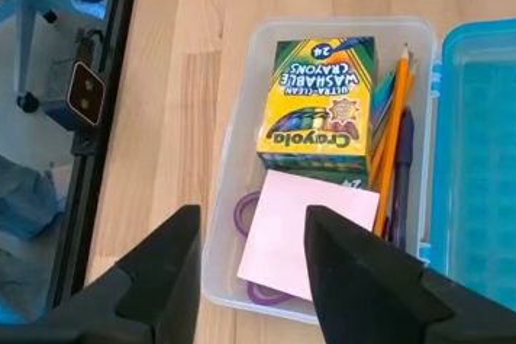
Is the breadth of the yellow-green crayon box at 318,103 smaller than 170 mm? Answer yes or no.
yes

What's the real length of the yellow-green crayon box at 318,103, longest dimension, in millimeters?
Roughly 100 mm at its longest.

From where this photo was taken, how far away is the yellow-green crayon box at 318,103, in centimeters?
31.8 cm.

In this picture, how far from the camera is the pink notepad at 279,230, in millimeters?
The depth is 312 mm.

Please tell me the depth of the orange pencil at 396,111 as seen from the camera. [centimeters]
Looks like 32.2 cm.

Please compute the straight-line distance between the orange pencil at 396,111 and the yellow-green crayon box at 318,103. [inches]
It's about 2.2 in.

